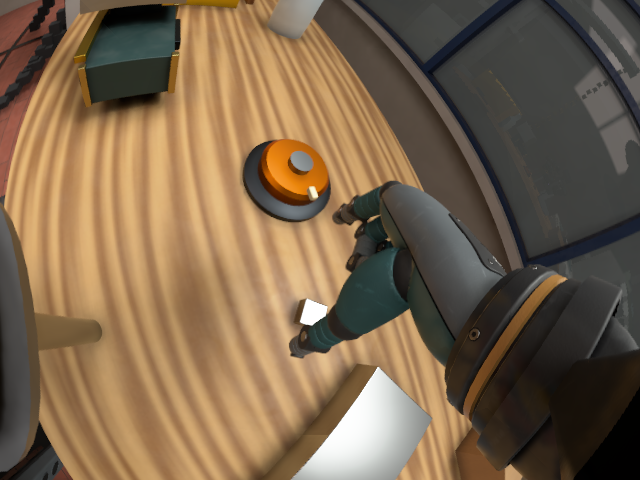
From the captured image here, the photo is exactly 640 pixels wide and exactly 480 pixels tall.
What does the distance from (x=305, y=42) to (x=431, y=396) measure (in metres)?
0.983

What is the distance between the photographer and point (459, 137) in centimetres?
133.8

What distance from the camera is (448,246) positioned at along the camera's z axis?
8.2 centimetres

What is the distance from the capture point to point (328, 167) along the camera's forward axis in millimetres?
448

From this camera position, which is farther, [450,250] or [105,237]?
[105,237]

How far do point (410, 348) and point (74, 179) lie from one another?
0.615 m

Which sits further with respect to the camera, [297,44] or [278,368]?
[297,44]

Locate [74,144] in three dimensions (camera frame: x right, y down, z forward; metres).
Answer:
(-0.372, -0.145, 0.223)

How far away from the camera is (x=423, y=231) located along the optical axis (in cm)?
9.3

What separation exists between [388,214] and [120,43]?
43.7 cm

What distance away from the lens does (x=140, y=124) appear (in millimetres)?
290

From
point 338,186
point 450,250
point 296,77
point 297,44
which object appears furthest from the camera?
point 297,44

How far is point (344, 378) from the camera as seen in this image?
1.079ft

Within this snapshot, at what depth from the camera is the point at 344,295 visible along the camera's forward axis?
0.367 feet

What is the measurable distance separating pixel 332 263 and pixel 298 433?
26.2 cm

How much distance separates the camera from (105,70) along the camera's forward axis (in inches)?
7.41

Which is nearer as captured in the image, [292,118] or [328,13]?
[292,118]

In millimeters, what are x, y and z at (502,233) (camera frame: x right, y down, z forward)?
(1138, -41, 1257)

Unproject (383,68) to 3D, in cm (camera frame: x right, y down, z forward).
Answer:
(56.6, -152.9, 179.5)

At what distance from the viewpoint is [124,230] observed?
0.806ft

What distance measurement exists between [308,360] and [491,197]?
1506 mm

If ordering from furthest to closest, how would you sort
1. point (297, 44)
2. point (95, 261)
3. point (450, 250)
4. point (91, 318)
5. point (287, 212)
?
point (297, 44) > point (287, 212) > point (95, 261) > point (91, 318) > point (450, 250)

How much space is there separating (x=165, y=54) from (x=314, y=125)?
317 mm
